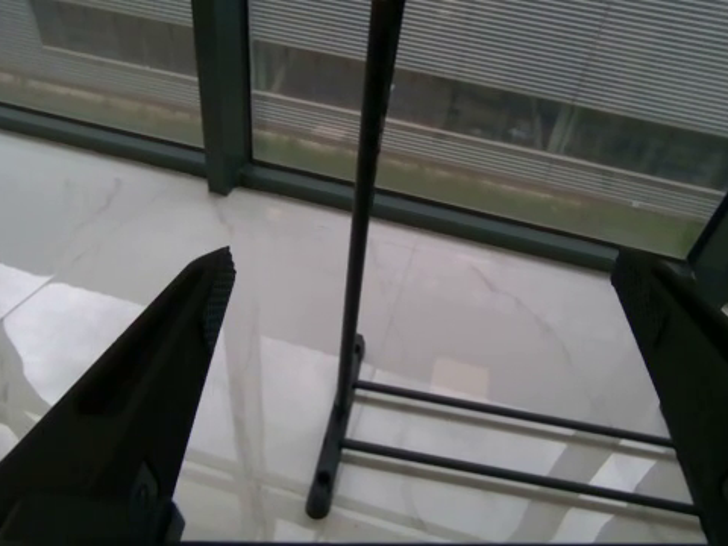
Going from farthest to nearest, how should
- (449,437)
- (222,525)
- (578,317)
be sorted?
1. (578,317)
2. (449,437)
3. (222,525)

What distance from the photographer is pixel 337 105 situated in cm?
145.5

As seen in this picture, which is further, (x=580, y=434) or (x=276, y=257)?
(x=276, y=257)

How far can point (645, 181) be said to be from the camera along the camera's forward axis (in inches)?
54.14

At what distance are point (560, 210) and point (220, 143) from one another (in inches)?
40.27

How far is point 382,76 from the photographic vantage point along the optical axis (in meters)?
0.51

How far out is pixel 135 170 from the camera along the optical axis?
5.135 ft

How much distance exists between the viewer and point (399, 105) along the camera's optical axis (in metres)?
1.40

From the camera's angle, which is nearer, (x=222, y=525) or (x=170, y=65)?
(x=222, y=525)

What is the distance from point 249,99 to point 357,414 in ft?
3.31

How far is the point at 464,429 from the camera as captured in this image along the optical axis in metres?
0.98

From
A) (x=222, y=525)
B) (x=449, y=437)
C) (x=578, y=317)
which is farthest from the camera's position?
(x=578, y=317)

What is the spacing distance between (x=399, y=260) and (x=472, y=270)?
0.678 feet

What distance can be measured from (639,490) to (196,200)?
131.6 cm

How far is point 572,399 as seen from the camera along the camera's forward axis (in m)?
1.06

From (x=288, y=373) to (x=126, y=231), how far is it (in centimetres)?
63.5

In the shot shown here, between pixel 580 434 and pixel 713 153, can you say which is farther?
pixel 713 153

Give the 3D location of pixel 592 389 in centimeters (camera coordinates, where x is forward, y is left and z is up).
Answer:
(109.4, -51.3, -26.1)

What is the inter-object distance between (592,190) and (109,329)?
4.279 feet

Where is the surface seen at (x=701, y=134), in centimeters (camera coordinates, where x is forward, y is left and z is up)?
(127.5, -89.3, 36.8)

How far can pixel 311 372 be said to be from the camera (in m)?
1.04

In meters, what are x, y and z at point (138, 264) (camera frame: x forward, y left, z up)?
(1.220, 0.548, 0.021)

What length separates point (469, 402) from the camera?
1.00 metres
